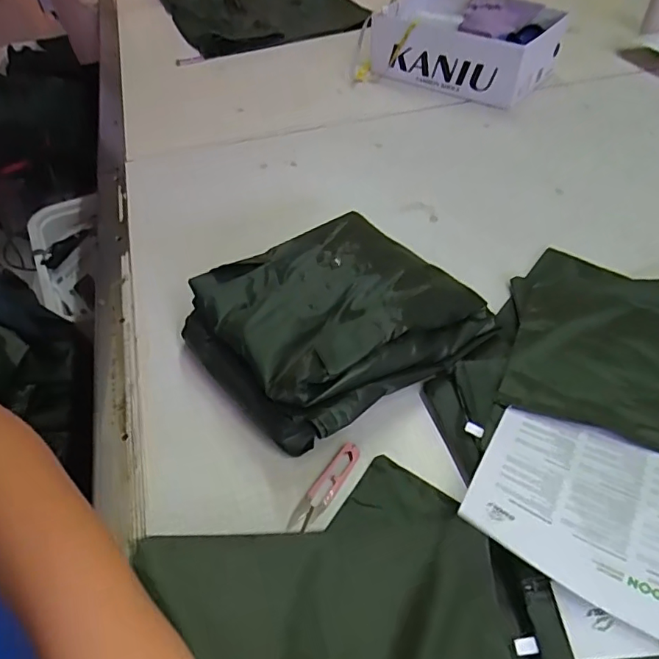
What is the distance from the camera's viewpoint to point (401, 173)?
96.0cm

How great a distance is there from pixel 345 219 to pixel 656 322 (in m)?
0.404

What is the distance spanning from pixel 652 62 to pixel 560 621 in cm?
151.2

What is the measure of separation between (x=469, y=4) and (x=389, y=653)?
1446 millimetres

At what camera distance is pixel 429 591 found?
0.357 m

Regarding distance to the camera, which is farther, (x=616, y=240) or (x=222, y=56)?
(x=222, y=56)

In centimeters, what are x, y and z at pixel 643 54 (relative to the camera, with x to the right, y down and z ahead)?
(84.2, -73.8, 137.7)

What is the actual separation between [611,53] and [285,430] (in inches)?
56.65

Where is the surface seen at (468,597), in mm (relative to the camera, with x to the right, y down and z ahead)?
(102, 196, 376)

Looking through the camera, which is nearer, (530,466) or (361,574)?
(361,574)

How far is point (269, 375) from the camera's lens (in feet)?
1.677

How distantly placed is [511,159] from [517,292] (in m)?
0.345

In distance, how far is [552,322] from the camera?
61.9 centimetres

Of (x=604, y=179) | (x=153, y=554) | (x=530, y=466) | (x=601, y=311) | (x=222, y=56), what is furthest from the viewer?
(x=222, y=56)

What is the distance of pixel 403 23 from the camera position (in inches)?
49.59

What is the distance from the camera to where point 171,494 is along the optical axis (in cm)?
49.6

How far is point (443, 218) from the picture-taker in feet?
2.682

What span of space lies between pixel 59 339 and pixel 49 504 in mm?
994

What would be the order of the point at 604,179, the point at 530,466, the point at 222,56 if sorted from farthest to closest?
the point at 222,56
the point at 604,179
the point at 530,466

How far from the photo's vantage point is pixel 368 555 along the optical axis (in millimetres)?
365

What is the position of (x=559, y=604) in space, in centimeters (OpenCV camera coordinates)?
(18.1, 21.6, 40.3)

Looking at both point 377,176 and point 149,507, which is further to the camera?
point 377,176

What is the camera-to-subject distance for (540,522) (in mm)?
439
